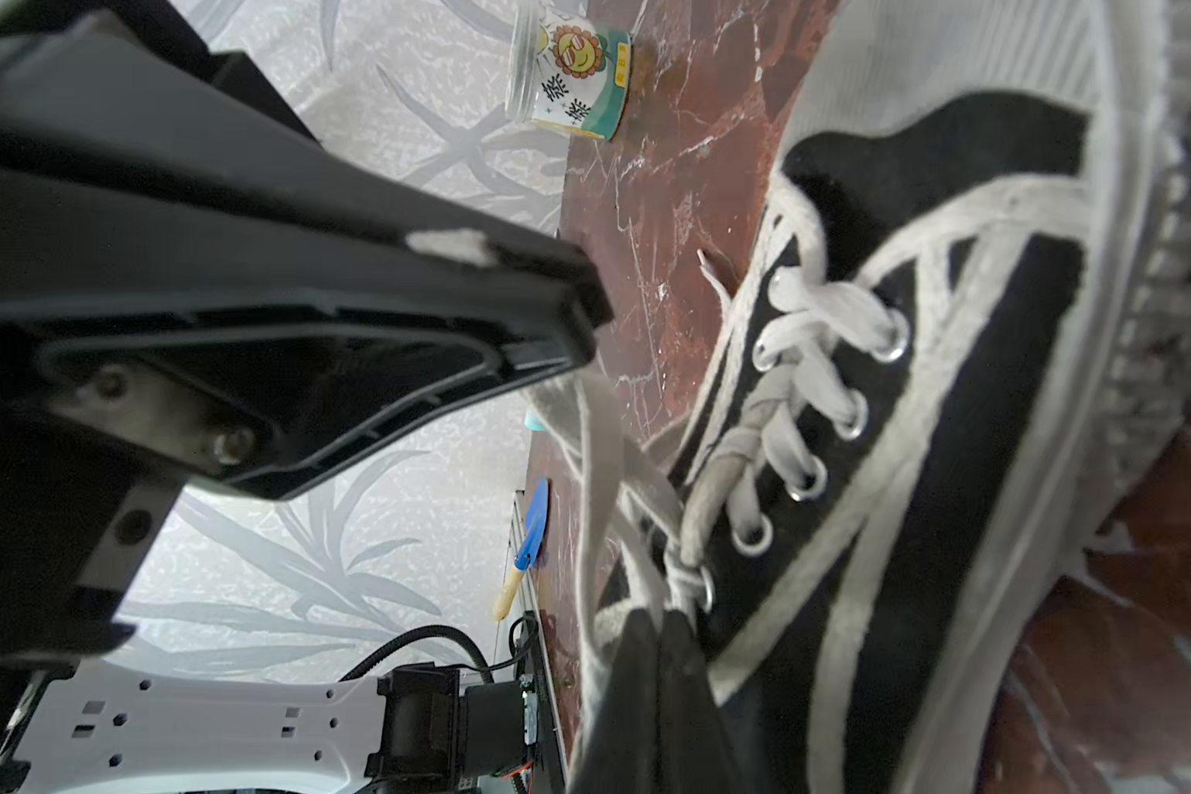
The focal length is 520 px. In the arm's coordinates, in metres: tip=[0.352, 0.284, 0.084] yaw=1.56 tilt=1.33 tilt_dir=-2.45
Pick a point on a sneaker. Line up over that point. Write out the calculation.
Sneaker: at (1032, 172)
Going straight down, the gripper lands at: (723, 627)
Gap right in the image ~ 0.062 m
Gap up in the image ~ 0.059 m
Image right, in the arm's axes = (cos(yaw), sin(yaw)) = (cos(1.56), sin(1.56)) = (0.011, 1.000)
Image up, in the arm's axes = (-sin(yaw), cos(yaw)) = (-1.000, 0.011)
Move = gap right * image right + gap up * image up = 0.062 * (0.011, 1.000) + 0.059 * (-1.000, 0.011) = (-0.058, 0.063) m
Goal = tip + move = (0.352, 0.284) + (-0.058, 0.063) = (0.294, 0.347) m
Distance to move = sqrt((-0.058)**2 + 0.063**2) = 0.086 m
Lined up before moving (within 0.02 m)? 0.086 >= 0.02, so no
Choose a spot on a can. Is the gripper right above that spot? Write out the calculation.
Can: at (573, 56)
Going straight down, the gripper lands at: (723, 627)
Gap right in the image ~ -0.195 m
Gap up in the image ~ 0.334 m
Image right, in the arm's axes = (cos(yaw), sin(yaw)) = (cos(1.56), sin(1.56)) = (0.011, 1.000)
Image up, in the arm's axes = (-sin(yaw), cos(yaw)) = (-1.000, 0.011)
Move = gap right * image right + gap up * image up = -0.195 * (0.011, 1.000) + 0.334 * (-1.000, 0.011) = (-0.336, -0.191) m
Goal = tip + move = (0.352, 0.284) + (-0.336, -0.191) = (0.016, 0.093) m
Distance to move = sqrt((-0.336)**2 + (-0.191)**2) = 0.386 m
Lined up (within 0.02 m)? 0.386 >= 0.02, so no
